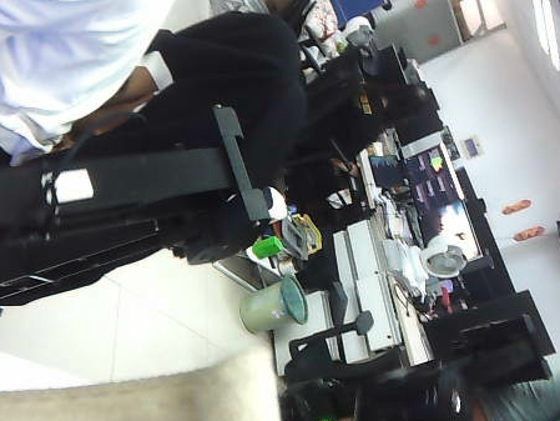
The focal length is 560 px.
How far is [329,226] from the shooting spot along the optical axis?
3351mm

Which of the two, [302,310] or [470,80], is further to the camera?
[470,80]

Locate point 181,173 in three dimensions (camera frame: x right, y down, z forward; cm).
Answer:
(-6.7, -2.5, 38.5)

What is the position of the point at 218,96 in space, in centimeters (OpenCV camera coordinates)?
(-11.0, -20.5, 102.3)

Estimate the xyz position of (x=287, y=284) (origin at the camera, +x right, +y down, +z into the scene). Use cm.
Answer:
(3.7, 36.7, 280.4)

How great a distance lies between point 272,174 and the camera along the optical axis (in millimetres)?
1075

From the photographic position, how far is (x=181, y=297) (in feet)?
7.765

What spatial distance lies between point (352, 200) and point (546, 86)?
335.3 centimetres

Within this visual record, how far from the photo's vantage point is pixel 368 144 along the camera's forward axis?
3.398 meters

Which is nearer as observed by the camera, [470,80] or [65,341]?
[65,341]

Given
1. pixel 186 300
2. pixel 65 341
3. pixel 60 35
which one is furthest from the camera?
pixel 186 300

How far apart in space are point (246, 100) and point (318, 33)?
285.4cm

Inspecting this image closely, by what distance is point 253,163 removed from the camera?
1023 millimetres

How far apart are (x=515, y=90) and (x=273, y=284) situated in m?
4.171

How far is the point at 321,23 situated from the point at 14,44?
3116 mm

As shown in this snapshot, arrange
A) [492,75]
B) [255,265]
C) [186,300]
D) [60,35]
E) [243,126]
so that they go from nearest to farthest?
[60,35] < [243,126] < [186,300] < [255,265] < [492,75]

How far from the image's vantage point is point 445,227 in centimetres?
335.1

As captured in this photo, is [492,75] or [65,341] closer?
[65,341]

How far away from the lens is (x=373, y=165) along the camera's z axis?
3.553m

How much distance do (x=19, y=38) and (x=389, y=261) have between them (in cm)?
246.3

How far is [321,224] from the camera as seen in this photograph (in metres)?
3.395

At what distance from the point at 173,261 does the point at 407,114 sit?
179.8 cm

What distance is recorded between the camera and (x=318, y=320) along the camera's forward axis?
9.346 ft
